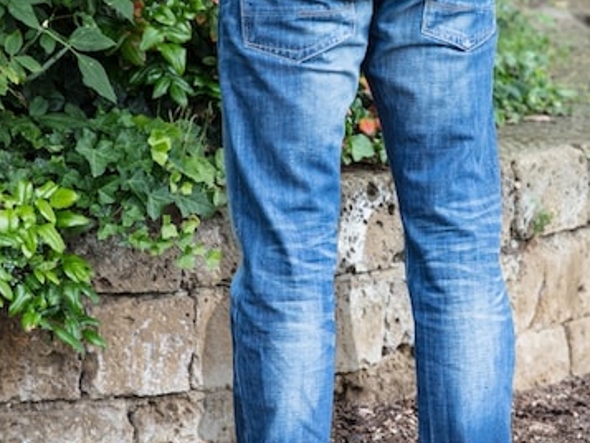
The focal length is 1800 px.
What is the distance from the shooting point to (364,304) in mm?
3892

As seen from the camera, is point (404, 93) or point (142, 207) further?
point (142, 207)

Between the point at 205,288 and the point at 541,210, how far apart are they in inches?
33.1

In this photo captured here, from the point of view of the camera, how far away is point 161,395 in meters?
3.81

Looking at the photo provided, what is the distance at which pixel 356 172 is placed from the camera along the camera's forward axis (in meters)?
3.91

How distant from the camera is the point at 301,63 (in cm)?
294

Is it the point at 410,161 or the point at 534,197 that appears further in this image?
the point at 534,197

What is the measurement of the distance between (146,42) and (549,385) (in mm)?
1276

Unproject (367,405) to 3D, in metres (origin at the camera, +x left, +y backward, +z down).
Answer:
(-0.16, -4.02, 0.41)

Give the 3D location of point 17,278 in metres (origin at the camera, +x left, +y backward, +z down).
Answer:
(0.54, -3.57, 0.11)

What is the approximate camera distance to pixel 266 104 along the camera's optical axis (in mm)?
2957

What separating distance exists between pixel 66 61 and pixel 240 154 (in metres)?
1.12

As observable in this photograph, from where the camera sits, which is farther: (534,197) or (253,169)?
(534,197)

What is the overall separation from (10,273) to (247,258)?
69 cm

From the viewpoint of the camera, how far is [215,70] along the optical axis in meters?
4.01

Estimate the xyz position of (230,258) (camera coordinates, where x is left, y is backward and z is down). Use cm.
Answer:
(13, -377, 8)

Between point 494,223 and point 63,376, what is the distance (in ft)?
3.47

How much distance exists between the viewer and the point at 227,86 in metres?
3.02

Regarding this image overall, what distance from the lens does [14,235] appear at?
11.6 feet

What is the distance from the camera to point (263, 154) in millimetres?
2982

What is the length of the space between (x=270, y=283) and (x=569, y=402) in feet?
4.55
